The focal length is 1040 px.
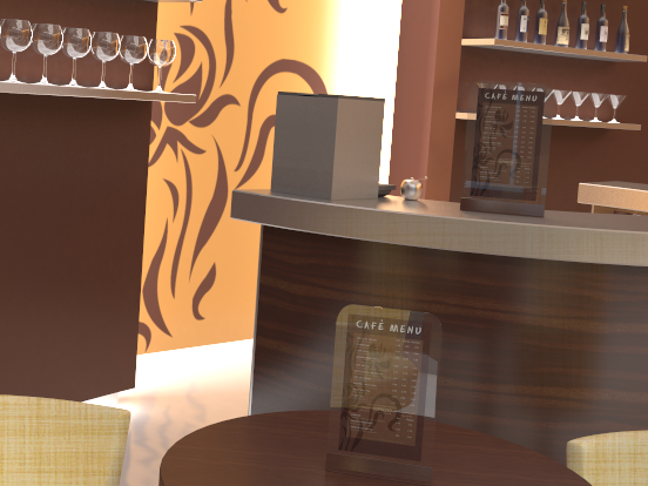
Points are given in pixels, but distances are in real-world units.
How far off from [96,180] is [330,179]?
4.25ft

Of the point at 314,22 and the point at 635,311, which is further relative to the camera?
the point at 314,22

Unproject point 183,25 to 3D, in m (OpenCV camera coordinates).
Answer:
(-0.75, -1.17, 5.48)

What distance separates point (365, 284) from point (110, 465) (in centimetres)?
115

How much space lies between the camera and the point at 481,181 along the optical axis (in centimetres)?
334

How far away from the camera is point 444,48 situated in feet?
20.0

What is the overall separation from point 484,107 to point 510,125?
97mm

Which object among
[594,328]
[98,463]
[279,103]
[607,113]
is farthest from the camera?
[607,113]

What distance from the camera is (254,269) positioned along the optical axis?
611 cm

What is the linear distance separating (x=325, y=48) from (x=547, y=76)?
137 cm

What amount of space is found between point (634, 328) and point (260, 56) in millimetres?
3276

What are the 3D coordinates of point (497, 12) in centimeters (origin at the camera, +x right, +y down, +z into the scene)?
(99, -132, 594)

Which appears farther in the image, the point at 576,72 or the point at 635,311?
the point at 576,72

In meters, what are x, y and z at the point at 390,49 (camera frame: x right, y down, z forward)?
(0.43, -1.25, 6.70)

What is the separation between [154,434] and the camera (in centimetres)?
433

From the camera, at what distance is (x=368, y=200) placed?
11.4ft

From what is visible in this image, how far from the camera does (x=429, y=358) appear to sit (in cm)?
208

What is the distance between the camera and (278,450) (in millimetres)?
2218

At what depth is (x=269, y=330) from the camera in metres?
3.49

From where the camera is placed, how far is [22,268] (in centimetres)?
394

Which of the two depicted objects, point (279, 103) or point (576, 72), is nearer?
point (279, 103)

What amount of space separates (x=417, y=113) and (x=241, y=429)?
5111 millimetres

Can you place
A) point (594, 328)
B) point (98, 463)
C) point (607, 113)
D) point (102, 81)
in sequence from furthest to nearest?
point (607, 113) → point (102, 81) → point (594, 328) → point (98, 463)
